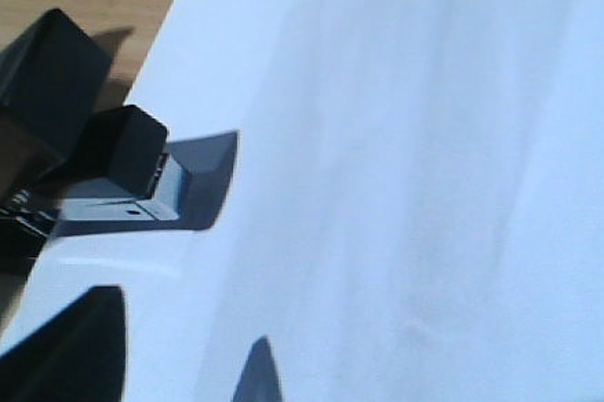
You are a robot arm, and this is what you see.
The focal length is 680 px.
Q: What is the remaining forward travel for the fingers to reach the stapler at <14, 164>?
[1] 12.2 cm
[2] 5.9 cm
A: 2
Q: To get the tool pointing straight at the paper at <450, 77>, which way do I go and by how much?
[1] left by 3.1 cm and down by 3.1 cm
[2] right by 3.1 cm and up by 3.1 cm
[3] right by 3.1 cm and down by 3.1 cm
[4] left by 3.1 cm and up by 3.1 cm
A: 2
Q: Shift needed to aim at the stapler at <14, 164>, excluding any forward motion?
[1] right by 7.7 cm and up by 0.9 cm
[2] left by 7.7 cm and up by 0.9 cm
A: 2
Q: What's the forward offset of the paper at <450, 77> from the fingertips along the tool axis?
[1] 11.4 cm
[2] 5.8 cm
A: 2
